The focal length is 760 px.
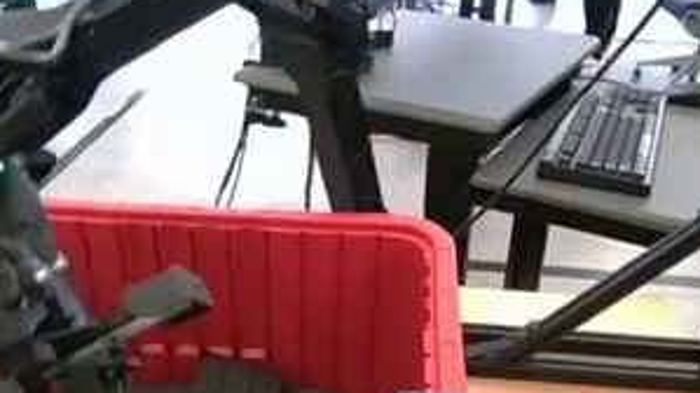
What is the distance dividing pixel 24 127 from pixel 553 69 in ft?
3.405

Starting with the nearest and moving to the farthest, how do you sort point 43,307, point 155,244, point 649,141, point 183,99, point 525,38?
1. point 43,307
2. point 155,244
3. point 649,141
4. point 525,38
5. point 183,99

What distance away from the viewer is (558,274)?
2370 mm

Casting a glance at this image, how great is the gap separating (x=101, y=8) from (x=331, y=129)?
230 millimetres

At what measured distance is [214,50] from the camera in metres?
4.320

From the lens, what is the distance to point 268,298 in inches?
25.85

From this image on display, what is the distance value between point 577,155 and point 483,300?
0.317 meters

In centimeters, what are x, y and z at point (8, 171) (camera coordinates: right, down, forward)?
(-18.8, -1.3, 42.3)

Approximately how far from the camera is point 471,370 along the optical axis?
0.766 meters

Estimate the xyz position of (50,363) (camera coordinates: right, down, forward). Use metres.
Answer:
(-0.156, 0.087, 0.389)

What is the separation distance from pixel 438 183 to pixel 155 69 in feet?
10.315

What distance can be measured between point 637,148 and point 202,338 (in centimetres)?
72.6

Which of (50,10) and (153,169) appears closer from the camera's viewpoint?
(50,10)

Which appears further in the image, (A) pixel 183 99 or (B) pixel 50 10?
(A) pixel 183 99

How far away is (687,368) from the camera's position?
767 millimetres

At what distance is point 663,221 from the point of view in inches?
37.75

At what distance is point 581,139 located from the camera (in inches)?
44.49

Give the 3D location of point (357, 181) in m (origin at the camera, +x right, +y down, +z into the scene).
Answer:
(0.006, -0.012, 0.682)

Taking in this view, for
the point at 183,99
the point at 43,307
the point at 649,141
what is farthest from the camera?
the point at 183,99

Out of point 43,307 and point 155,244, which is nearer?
point 43,307

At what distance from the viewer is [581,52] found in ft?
4.632

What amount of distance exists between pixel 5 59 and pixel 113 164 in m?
2.617

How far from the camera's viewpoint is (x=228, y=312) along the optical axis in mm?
663
